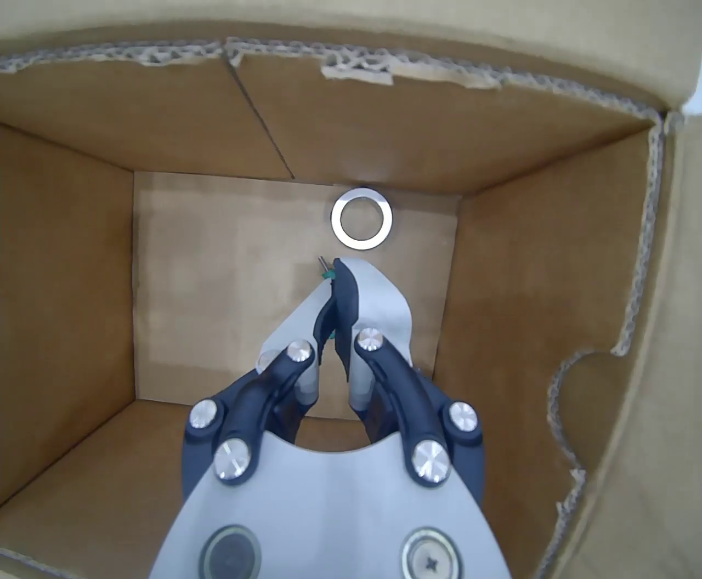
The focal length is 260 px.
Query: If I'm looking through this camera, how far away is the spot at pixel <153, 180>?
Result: ~22.7 centimeters
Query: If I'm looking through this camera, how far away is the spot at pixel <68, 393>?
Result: ~19.3 centimeters
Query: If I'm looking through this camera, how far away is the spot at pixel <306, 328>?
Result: ~9.7 centimeters
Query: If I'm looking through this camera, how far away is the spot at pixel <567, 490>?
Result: ~10.8 centimeters
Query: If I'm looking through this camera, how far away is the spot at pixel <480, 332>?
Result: ~18.7 centimeters
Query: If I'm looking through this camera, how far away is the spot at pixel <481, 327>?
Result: ~18.7 centimeters
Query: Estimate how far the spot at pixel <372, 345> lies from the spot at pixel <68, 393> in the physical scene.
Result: ~26.4 centimeters
